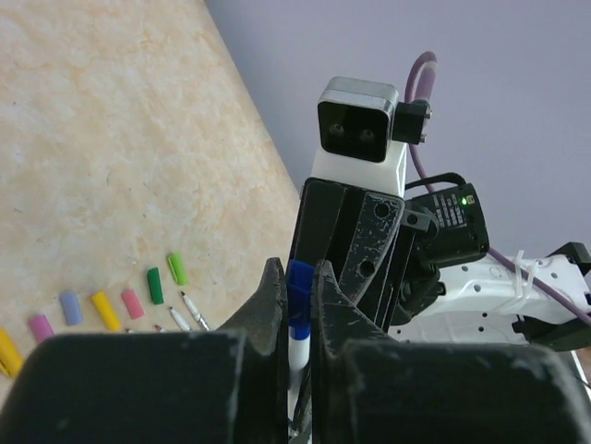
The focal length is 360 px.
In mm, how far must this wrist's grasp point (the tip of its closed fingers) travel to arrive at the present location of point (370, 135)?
95

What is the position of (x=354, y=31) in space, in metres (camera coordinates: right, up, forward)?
(0.105, 0.370, 0.697)

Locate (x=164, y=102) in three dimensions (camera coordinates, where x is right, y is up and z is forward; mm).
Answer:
(-200, 177, 529)

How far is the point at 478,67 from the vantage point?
0.653m

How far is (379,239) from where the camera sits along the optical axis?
0.629 feet

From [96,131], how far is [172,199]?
0.393 ft

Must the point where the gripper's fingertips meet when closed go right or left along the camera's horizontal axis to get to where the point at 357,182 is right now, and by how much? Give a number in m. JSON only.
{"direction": "right", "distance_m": 0.034}

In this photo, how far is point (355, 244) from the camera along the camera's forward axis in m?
0.193

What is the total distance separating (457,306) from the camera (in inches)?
14.03

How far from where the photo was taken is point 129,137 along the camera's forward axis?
0.454 m

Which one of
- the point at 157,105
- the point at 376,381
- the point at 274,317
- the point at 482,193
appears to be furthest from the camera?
the point at 482,193

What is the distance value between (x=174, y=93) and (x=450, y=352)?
59.9 centimetres

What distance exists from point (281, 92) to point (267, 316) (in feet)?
2.509

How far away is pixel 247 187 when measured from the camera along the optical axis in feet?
2.117

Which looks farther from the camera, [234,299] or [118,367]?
[234,299]

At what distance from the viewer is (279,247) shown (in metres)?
0.673

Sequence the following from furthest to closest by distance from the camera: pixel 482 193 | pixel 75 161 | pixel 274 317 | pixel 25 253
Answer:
pixel 482 193 > pixel 75 161 > pixel 25 253 > pixel 274 317

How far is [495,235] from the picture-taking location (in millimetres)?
754

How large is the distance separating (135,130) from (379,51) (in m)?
0.483

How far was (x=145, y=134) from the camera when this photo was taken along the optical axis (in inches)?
18.83

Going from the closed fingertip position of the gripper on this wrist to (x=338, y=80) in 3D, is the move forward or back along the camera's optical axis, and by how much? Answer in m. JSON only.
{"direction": "forward", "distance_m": 0.054}

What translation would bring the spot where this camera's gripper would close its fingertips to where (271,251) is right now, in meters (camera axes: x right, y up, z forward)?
(-0.052, -0.032, 0.498)

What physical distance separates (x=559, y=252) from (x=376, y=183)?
1.039 feet

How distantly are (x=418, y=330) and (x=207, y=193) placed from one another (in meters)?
0.367

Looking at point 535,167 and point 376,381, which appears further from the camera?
point 535,167

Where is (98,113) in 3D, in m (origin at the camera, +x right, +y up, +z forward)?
(-0.240, 0.130, 0.425)

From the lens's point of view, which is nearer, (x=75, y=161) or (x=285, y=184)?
(x=75, y=161)
